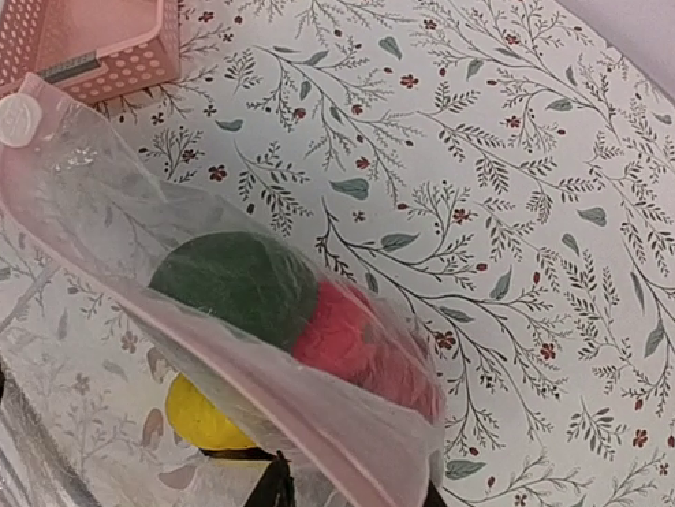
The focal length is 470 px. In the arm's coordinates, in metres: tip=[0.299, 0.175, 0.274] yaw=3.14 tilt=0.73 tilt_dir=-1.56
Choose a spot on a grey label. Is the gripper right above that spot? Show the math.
Grey label: pixel (69, 69)
Going straight down, the gripper lands at: (348, 402)
Error right in the image: about -0.242 m
Error up in the image: about 0.276 m
Image right, in the arm's axes = (cos(yaw), sin(yaw)) = (cos(3.14), sin(3.14)) = (-1.000, 0.002)
Image up, in the arm's axes = (-sin(yaw), cos(yaw)) = (-0.002, -1.000)
Move = error right * image right + error up * image up = -0.242 * (-1.000, 0.002) + 0.276 * (-0.002, -1.000) = (0.241, -0.276) m
New position = tip + move = (0.299, 0.175) + (0.241, -0.276) = (0.540, -0.101) m
Distance to move = sqrt(0.241^2 + (-0.276)^2) = 0.366 m
Lined up (within 0.02 m)? 0.366 >= 0.02, so no
